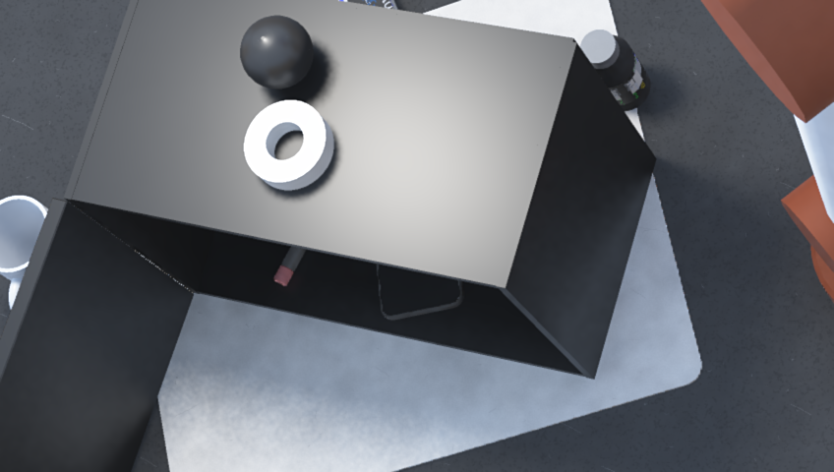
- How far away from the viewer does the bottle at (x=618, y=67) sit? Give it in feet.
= 6.8
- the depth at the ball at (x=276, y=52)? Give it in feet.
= 6.2
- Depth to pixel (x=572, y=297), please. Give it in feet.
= 6.5
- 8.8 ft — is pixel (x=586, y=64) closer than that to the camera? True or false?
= True
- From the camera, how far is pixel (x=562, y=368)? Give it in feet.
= 6.8
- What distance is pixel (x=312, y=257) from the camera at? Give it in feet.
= 7.1
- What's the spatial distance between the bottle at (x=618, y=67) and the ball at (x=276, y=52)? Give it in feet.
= 1.0
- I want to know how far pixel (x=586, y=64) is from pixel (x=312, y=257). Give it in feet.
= 1.2
